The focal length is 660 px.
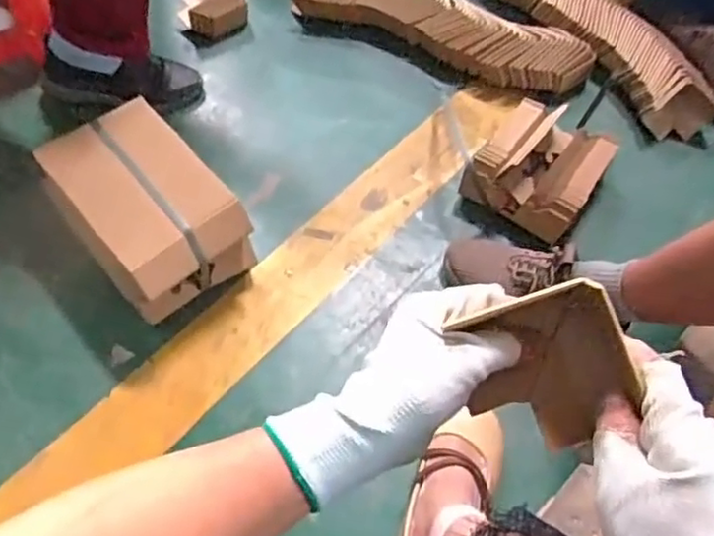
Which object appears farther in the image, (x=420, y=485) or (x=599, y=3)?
(x=599, y=3)

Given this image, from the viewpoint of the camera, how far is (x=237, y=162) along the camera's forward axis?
1038 mm

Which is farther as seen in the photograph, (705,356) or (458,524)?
(705,356)

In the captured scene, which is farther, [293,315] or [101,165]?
[293,315]

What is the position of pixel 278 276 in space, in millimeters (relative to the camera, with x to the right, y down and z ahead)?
(-111, 13, 910)

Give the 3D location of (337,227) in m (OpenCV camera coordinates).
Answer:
(-0.030, -0.059, 0.966)

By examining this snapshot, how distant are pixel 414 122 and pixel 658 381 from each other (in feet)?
2.778

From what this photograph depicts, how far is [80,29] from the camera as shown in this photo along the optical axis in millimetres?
950

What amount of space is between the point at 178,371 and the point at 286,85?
1.849 feet

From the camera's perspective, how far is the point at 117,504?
0.273m

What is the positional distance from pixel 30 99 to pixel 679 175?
106.2cm

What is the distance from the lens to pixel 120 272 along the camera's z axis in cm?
75.3

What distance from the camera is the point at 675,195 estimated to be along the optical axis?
1076mm

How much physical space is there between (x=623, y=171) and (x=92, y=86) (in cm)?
88.2

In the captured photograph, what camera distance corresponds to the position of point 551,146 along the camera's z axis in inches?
40.56

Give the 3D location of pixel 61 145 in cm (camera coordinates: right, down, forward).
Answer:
(-37.3, -15.5, 82.0)

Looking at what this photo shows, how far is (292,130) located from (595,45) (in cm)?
56.9

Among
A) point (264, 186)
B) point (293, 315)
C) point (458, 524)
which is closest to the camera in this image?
point (458, 524)

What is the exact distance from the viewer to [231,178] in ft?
3.346

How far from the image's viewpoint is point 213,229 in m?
0.803

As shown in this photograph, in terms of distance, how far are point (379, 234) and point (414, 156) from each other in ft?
0.543

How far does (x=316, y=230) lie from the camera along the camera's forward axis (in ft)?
3.147

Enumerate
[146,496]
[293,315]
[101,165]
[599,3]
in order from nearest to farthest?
1. [146,496]
2. [101,165]
3. [293,315]
4. [599,3]
